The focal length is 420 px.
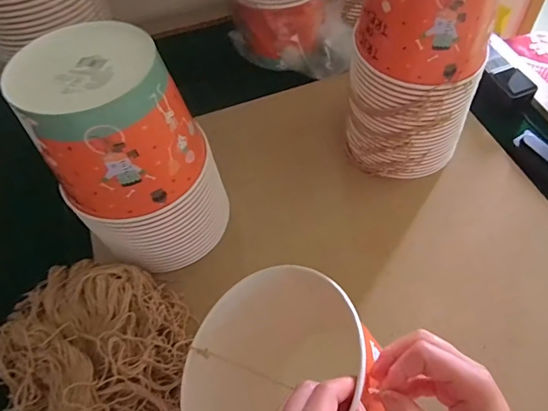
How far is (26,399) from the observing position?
452 mm

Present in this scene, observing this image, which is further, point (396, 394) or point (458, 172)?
point (458, 172)

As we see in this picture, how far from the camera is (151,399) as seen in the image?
440 mm

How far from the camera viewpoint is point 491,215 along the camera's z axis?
541 mm

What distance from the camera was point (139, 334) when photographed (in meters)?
0.477

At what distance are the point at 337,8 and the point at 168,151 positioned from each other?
0.460 meters

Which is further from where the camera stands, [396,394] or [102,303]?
[102,303]

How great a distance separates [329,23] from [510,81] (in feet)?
1.044

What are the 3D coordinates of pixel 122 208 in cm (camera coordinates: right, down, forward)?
(-14.7, 0.3, 43.9)

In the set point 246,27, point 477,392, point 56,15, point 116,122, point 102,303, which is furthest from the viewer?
point 246,27

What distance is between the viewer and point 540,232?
51.5cm

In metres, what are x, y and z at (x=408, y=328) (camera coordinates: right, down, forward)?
(0.160, 0.144, 0.479)

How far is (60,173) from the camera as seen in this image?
0.418 metres

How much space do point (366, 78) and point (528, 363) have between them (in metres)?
0.374

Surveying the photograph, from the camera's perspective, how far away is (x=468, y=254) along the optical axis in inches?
20.10

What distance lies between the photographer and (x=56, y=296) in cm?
49.8

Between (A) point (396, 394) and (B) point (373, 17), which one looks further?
(B) point (373, 17)

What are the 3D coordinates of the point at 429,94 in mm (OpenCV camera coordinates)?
(175, -124, 454)

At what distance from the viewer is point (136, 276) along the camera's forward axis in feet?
1.619

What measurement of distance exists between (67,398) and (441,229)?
0.454 metres

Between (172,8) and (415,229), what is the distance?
0.679 meters

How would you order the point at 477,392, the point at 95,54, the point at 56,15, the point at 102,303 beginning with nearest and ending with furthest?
the point at 477,392
the point at 95,54
the point at 102,303
the point at 56,15

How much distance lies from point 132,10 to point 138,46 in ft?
1.708
